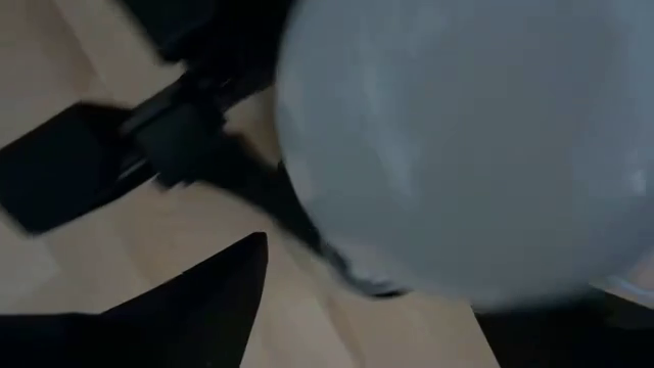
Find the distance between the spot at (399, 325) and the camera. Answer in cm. 19.3 cm
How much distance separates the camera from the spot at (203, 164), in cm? 10.9 cm
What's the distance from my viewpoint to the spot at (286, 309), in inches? 7.7 in
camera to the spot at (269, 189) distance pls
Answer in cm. 12.1 cm
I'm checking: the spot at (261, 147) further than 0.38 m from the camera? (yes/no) no
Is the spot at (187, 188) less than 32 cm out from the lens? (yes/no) yes
